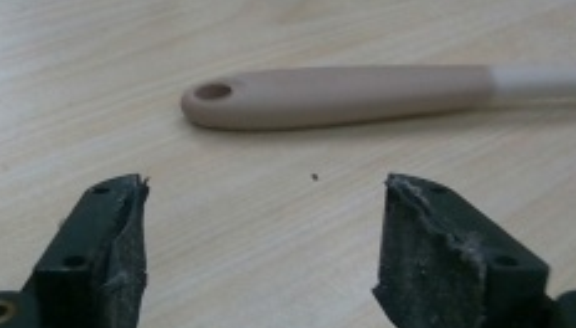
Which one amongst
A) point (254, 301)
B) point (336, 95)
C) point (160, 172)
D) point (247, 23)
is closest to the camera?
point (254, 301)

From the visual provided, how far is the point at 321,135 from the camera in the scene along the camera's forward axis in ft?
0.695

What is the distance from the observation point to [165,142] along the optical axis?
195mm

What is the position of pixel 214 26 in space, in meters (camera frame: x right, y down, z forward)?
(-0.035, -0.065, 0.252)

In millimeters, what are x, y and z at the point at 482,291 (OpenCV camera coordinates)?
(25, 17, 73)

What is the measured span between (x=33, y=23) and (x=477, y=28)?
21.7 cm

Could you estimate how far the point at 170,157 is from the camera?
19.1cm

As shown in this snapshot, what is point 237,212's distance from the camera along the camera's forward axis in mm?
179

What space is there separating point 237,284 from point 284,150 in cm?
6.1

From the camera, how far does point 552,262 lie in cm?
18.8

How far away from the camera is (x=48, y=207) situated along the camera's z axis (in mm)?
167

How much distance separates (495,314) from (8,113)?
18.1 centimetres

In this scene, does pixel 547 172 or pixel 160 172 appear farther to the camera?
pixel 547 172

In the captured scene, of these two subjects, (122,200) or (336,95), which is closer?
(122,200)

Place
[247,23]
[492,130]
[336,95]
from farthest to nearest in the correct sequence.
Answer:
[247,23], [492,130], [336,95]

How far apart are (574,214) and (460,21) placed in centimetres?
12.6

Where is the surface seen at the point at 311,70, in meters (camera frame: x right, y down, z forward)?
(0.008, -0.036, 0.214)

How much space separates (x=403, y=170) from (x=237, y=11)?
0.117 meters

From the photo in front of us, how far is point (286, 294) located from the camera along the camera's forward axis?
0.528 feet

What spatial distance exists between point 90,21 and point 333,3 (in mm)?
122

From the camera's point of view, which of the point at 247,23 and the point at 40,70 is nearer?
the point at 40,70

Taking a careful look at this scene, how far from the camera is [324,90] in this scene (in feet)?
0.678

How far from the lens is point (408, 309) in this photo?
93 mm
